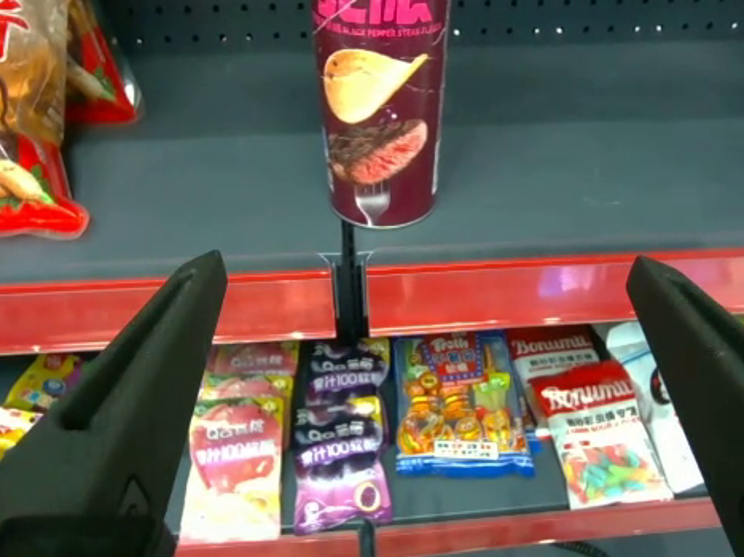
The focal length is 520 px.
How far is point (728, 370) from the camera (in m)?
0.087
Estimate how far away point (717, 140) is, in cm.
37.3
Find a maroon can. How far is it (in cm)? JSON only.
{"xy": [379, 37], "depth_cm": 21.8}
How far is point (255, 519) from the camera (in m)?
0.570
